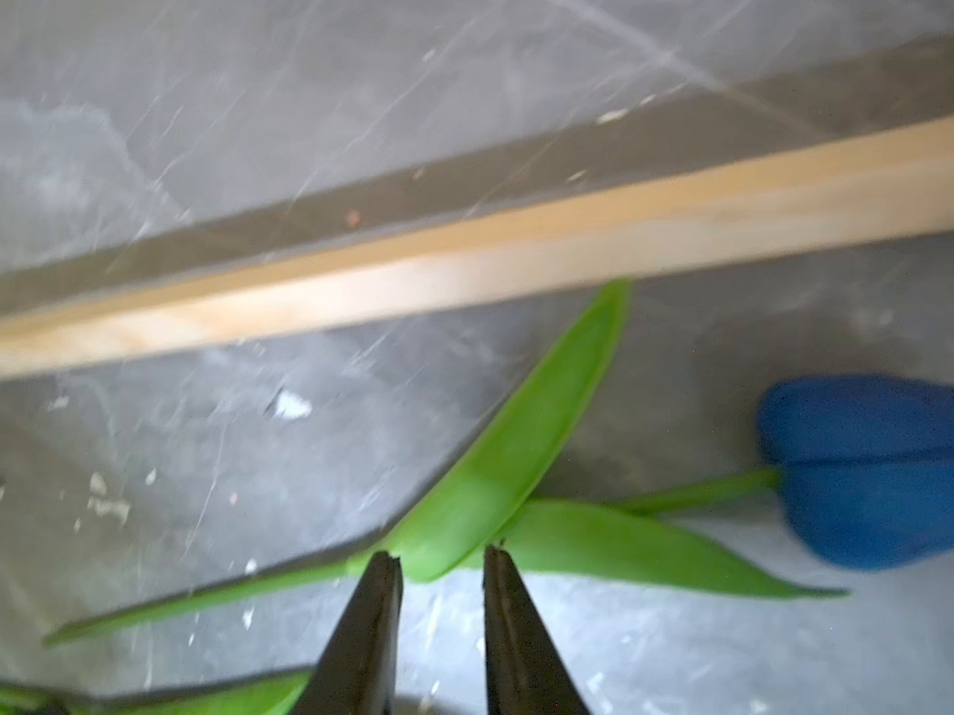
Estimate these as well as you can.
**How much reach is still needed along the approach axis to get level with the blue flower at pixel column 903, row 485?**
0.8 centimetres

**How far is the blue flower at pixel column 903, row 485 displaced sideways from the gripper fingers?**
right 9.9 centimetres

